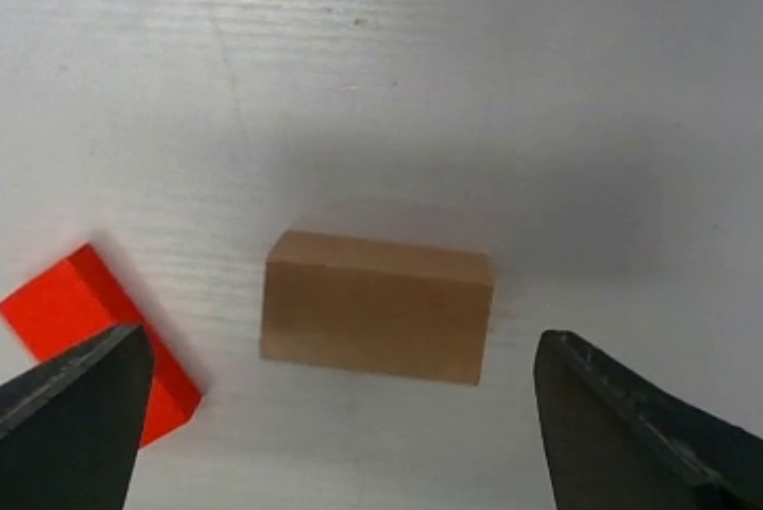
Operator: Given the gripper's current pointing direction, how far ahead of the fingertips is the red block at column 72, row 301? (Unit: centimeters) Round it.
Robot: Around 3 cm
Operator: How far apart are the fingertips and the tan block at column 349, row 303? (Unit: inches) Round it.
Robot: Around 1 in
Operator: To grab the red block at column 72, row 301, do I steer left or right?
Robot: Left
